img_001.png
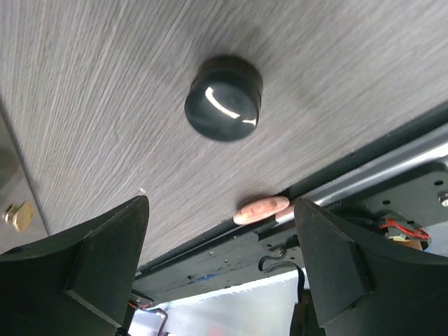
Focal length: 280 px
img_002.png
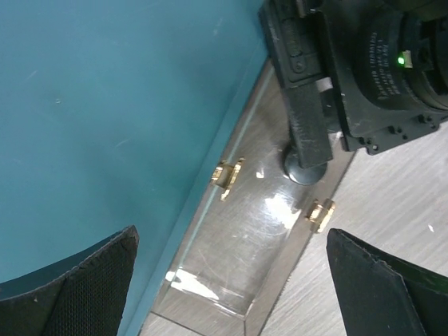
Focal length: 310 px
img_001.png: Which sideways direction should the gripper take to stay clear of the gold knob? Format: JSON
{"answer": "right"}
